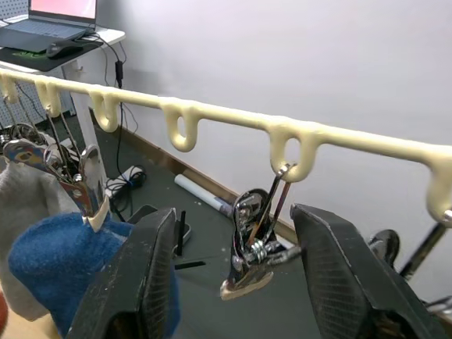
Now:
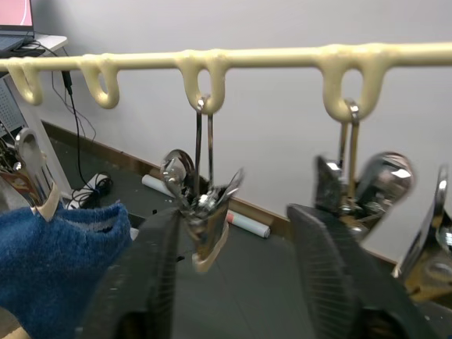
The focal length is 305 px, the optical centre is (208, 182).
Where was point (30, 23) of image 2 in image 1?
[93, 16]
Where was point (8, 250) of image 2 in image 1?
[56, 254]
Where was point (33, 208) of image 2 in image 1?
[84, 218]
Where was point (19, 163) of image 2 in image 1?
[79, 175]
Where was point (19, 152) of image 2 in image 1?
[82, 166]
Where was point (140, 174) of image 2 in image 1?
[174, 172]
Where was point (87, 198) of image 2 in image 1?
[120, 188]
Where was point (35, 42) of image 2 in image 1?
[95, 34]
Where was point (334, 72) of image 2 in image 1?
moved
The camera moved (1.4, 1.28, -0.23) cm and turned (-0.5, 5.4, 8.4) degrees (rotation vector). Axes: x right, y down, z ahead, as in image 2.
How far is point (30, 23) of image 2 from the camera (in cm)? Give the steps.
Match in image 1: (93, 16)
Lens distortion: small
Corrected for the turn = (93, 16) rotated by (0.5, -5.4, -8.4) degrees = (33, 27)
Parallax in y = 27 - 23 = 4 px, too small to triangulate
Depth by eye ≈ 95.1 cm
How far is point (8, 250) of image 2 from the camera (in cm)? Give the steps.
Match in image 1: (56, 254)
Lens distortion: small
Corrected for the turn = (56, 254) rotated by (0.5, -5.4, -8.4) degrees = (32, 280)
Parallax in y = 280 - 250 = 30 px
Pixels from centre = 280 - 182 = 98 px
Depth = (focal length × move down - pixels from centre × move ahead) / parallax = (305 × 1.28 - 98 × (-0.23)) / 30 = (390.4 - (-22.54)) / 30 = 412.94 / 30 = 13.8 cm
